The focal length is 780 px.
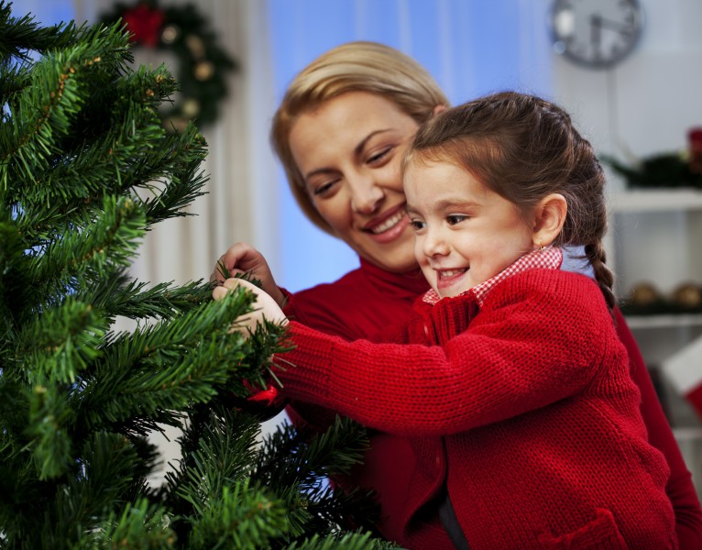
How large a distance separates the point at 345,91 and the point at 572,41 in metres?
3.05

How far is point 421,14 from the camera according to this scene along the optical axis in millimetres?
4000

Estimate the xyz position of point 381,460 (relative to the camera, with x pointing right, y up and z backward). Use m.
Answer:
(0.04, -0.24, -1.00)

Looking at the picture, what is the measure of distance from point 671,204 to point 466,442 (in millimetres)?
3148

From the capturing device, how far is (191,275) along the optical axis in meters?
3.91

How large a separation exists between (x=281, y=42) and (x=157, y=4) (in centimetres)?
64

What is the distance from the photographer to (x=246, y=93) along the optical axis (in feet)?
12.7

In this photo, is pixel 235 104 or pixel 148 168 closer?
pixel 148 168

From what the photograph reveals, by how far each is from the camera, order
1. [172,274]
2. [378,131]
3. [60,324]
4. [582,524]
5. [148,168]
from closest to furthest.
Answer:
[60,324]
[148,168]
[582,524]
[378,131]
[172,274]

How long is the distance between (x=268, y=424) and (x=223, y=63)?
5.59ft

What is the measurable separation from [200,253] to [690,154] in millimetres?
2359

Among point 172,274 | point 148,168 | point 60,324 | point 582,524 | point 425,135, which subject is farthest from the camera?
point 172,274

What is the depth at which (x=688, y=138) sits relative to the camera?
370 centimetres

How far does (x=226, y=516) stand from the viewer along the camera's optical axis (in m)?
0.54

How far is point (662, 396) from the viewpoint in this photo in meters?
3.63

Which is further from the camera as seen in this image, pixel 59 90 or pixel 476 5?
pixel 476 5

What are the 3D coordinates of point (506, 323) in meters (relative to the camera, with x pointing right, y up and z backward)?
(0.16, -0.05, -0.78)

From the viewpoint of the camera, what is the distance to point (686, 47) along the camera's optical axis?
4.12 meters

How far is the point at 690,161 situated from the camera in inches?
142

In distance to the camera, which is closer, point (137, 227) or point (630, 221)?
point (137, 227)

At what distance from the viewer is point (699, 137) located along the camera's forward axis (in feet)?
11.6

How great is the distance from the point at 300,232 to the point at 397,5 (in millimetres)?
1252

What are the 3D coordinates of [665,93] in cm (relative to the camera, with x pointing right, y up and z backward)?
(166, 95, -412)
